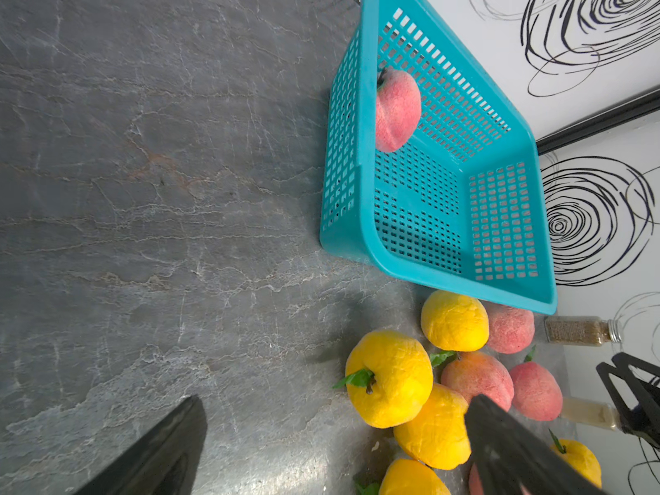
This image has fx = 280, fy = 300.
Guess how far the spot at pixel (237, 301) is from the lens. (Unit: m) 0.221 m
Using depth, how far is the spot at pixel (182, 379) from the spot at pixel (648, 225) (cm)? 91.9 cm
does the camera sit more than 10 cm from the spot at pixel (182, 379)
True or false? true
